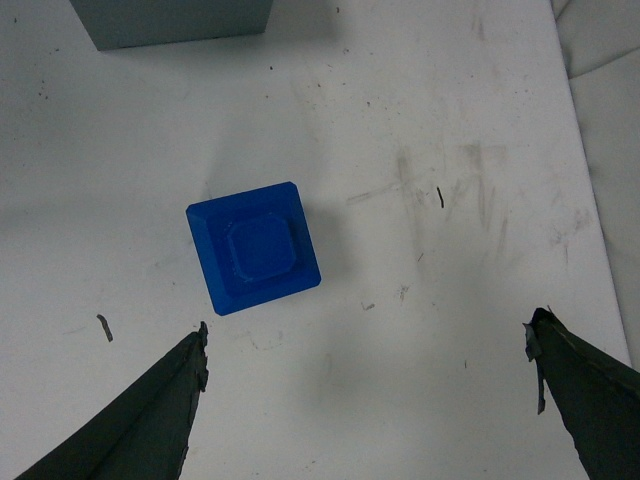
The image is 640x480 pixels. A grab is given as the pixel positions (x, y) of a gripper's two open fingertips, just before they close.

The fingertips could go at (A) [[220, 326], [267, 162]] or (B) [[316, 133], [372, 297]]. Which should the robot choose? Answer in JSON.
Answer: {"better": "A", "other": "misses"}

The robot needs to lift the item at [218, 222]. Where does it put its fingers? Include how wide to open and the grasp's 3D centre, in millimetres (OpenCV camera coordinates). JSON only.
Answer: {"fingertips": [[171, 269], [325, 226]], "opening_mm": 68, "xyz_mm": [-29, 1, 172]}

